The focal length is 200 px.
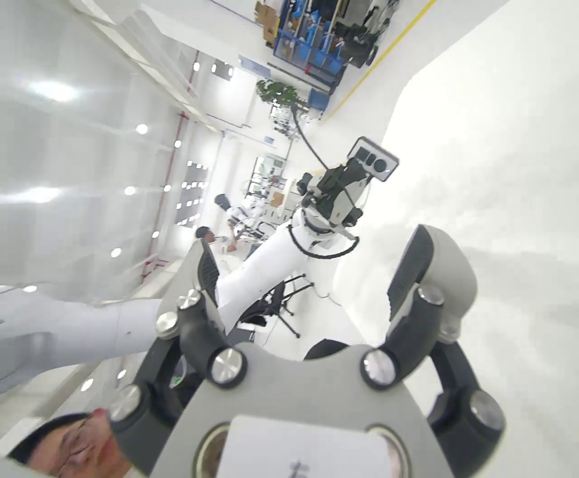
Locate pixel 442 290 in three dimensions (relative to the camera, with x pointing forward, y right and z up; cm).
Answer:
(7.7, 5.2, -2.6)

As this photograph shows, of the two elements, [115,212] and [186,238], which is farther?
[186,238]

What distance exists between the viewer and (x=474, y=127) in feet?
0.98

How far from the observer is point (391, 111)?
2.00 metres

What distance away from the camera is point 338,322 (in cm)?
188.3

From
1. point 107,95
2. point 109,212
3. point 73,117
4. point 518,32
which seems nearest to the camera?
point 518,32

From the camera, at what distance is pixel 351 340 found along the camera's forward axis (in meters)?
1.64

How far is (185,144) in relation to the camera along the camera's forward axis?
5.99 m

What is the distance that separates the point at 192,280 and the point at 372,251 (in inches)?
15.66

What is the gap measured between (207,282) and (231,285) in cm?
33.7

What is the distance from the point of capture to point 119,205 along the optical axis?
4689 mm

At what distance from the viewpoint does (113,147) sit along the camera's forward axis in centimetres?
425.7

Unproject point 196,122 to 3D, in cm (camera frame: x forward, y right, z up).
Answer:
(617.4, -338.4, 310.8)

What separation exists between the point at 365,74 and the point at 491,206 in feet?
12.23

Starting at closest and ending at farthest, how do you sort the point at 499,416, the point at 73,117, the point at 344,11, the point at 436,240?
the point at 499,416 < the point at 436,240 < the point at 344,11 < the point at 73,117

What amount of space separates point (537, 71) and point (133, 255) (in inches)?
290.54

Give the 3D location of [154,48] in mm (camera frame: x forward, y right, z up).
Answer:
(4331, -3293, 3761)

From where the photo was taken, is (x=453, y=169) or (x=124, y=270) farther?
(x=124, y=270)

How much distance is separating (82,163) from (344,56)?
16.669ft

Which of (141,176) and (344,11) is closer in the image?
(344,11)

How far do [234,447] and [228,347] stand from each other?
26 mm

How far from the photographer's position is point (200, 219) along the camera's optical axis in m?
6.43

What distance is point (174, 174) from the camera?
237.14 inches
